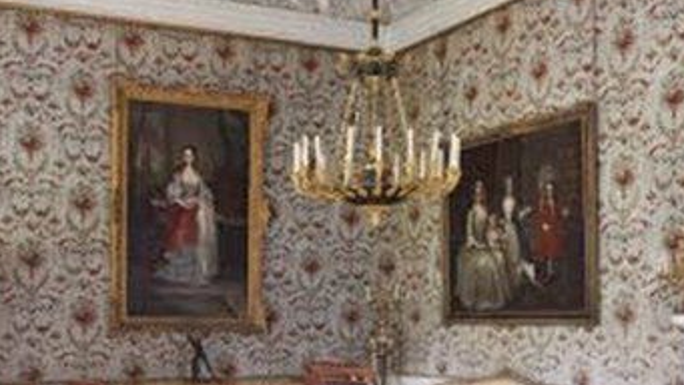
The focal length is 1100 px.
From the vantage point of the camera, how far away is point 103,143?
38.8 ft

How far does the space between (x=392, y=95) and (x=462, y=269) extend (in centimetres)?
254

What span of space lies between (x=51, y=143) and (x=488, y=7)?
4712mm

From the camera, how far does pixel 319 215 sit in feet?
42.4

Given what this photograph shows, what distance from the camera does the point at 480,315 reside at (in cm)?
1110

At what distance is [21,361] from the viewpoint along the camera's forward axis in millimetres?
11230

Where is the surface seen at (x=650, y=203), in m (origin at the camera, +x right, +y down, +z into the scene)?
(2.57, 0.09, 8.98)

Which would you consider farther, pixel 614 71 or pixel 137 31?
pixel 137 31

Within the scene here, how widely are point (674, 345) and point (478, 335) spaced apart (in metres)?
2.91

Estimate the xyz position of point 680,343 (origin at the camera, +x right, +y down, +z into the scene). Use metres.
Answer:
(2.71, 1.21, 8.57)

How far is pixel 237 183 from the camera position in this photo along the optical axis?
40.7 feet

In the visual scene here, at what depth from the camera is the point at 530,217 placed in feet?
34.3

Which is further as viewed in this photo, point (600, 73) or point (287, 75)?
point (287, 75)

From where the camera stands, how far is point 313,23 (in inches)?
505

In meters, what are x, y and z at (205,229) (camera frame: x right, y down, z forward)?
(-1.49, 0.41, 12.18)

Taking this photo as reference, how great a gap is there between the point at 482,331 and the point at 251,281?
2.74 m

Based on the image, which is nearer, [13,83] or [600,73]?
[600,73]

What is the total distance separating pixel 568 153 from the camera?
9.99 m

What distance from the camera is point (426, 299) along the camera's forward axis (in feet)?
40.1

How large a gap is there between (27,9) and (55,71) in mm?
671

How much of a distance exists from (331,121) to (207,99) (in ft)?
5.16
